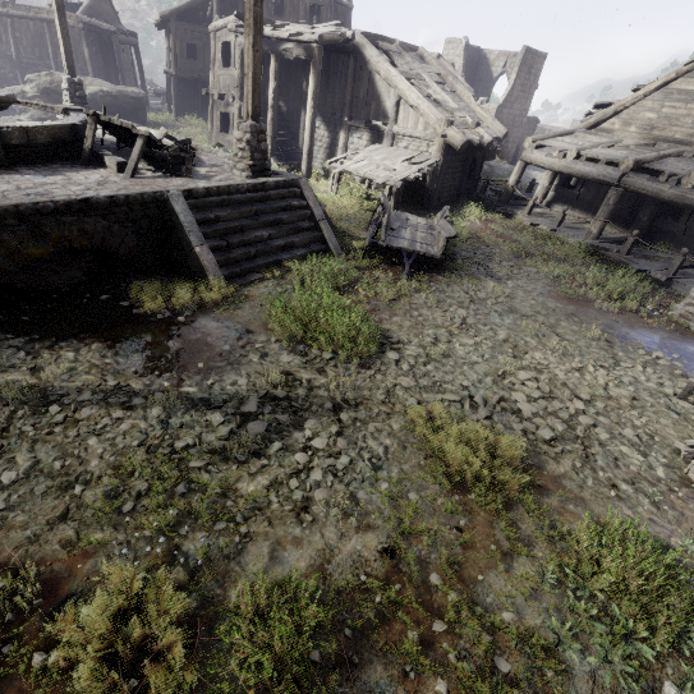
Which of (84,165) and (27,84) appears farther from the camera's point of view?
(27,84)

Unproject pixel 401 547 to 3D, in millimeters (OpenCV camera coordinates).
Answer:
(524, 1937, 4050)

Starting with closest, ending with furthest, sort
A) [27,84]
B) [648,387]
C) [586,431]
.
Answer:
[586,431] < [648,387] < [27,84]

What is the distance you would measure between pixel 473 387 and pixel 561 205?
48.5ft

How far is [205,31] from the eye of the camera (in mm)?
26912

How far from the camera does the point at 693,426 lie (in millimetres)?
6647

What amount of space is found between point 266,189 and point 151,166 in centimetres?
287

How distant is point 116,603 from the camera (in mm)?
3148

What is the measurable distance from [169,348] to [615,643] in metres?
6.23

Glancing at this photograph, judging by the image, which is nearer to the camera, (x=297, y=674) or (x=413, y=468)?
(x=297, y=674)

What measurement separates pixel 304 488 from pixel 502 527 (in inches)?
85.1

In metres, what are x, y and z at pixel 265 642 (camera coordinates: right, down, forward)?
(-0.66, 2.37, 3.35)

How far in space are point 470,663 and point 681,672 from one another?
185cm

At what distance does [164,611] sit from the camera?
10.8 ft

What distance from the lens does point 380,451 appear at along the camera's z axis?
17.0 feet

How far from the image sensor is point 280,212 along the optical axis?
393 inches

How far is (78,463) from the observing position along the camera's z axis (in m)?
4.35

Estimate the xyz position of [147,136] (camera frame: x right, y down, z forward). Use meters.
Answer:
(-4.44, -4.70, 8.79)

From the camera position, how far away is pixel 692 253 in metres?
13.8

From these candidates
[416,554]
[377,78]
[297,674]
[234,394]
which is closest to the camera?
[297,674]

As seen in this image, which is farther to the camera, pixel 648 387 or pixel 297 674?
pixel 648 387

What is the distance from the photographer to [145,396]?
17.5 ft

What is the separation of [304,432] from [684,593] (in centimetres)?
422
